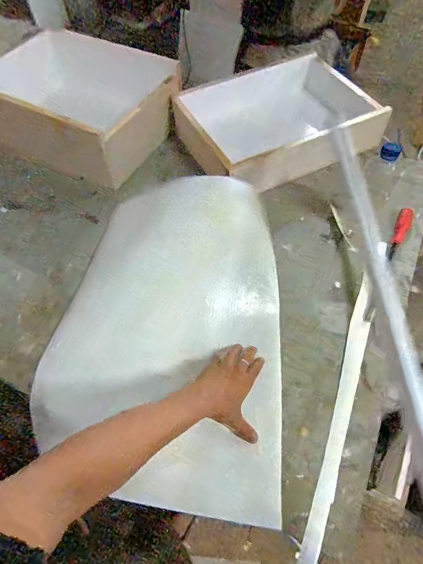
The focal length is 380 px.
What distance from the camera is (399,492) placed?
0.57 m

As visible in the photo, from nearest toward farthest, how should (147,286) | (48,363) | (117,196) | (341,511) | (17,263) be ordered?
1. (341,511)
2. (48,363)
3. (147,286)
4. (17,263)
5. (117,196)

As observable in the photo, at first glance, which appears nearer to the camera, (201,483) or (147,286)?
(201,483)

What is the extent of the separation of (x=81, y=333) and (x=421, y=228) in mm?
752

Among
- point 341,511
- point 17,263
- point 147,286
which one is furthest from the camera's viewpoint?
point 17,263

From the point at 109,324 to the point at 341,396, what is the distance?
17.35 inches

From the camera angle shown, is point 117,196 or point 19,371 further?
point 117,196

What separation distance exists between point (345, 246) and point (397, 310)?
389mm

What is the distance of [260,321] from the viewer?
732 millimetres

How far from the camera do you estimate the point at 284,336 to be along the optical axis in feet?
2.35

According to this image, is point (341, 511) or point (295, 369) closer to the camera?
point (341, 511)

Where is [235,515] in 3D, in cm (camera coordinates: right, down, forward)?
(3.7, 35.9, 58.2)

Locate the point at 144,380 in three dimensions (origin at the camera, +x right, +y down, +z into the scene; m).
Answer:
(-0.123, 0.183, 0.700)

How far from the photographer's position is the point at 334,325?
716mm

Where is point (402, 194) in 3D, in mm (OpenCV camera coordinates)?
(458, -211, 908)

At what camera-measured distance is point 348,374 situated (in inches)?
26.50

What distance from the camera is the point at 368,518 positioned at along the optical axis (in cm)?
56.6

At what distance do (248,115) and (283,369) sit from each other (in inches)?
31.26

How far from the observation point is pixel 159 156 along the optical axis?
1017 millimetres

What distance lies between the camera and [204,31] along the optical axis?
7.151 feet

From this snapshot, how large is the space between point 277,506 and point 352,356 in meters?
0.28

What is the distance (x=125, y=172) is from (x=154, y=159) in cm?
11.7

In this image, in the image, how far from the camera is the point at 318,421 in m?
0.64
